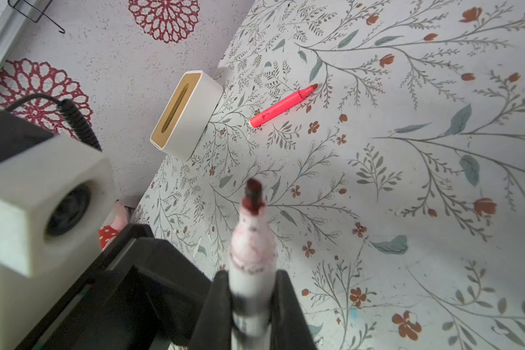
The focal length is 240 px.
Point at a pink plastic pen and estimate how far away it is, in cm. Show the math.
Pixel: (299, 95)
Endpoints: (250, 125), (317, 85)
Apparent size = √((317 - 250)² + (125 - 85)²) = 78 px
Actual size ≈ 11.6 cm
Distance = focal length × actual size / apparent size = 240 × 11.6 / 78 = 35.7 cm
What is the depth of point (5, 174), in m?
0.065
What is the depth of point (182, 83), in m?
0.566
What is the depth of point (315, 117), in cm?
31.2
